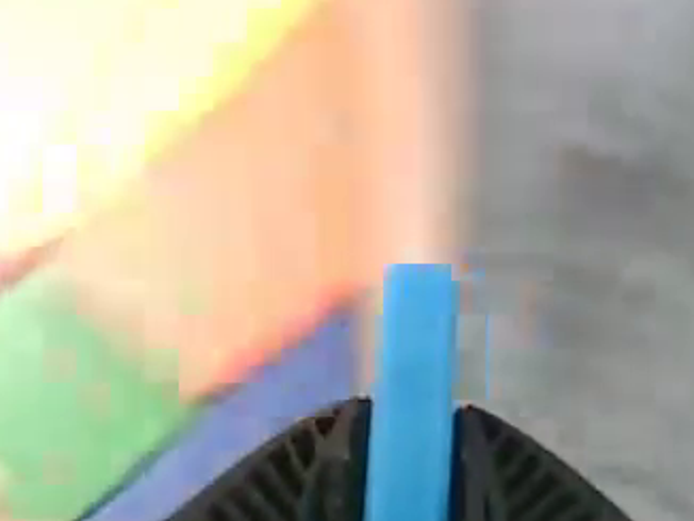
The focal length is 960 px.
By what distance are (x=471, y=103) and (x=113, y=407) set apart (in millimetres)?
82

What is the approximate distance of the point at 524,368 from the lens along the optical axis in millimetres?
168

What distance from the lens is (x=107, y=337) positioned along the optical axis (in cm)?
17.2

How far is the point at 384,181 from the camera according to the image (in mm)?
155

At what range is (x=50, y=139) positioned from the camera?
0.530 ft

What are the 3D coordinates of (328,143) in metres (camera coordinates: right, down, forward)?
(-0.003, -0.019, 0.155)

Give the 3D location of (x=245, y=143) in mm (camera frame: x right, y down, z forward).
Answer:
(-16, -19, 158)

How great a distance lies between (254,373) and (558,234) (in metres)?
0.058

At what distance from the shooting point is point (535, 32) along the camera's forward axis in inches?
5.90

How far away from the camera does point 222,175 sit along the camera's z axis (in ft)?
0.526

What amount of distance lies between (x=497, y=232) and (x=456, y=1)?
0.038m

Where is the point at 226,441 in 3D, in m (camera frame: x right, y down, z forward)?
(-0.021, 0.032, 0.176)

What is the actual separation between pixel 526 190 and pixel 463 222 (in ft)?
0.039

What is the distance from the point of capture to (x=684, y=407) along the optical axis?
6.60 inches

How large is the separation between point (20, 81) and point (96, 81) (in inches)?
0.47

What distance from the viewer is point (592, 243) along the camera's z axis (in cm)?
16.0

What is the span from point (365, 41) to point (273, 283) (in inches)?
1.71

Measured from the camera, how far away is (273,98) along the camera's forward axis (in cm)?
15.5
